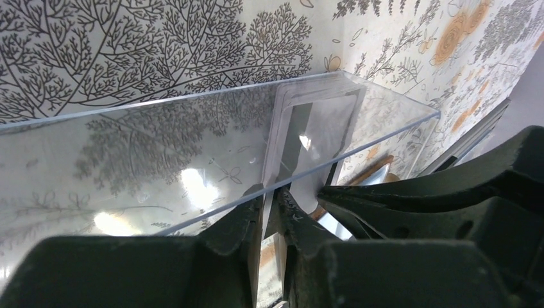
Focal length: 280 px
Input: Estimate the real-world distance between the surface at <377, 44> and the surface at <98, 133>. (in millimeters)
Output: approx. 167 millimeters
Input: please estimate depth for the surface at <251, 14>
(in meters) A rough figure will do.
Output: approx. 0.11 meters
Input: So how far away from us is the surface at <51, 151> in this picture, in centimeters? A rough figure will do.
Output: approx. 9 centimeters
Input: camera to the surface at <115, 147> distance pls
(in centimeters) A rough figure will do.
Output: approx. 11 centimeters
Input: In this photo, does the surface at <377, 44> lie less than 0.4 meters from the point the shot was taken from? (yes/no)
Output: yes
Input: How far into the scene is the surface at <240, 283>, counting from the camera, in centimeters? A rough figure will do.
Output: approx. 6 centimeters
